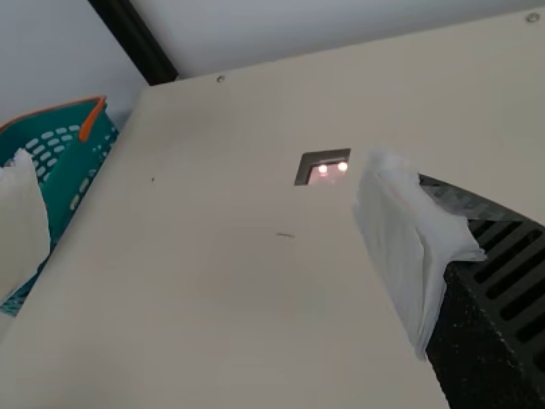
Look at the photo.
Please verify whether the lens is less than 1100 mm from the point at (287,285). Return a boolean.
True

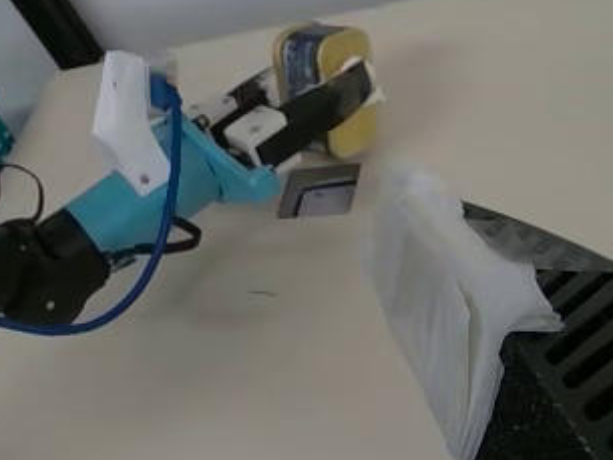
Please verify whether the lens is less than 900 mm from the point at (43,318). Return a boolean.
True

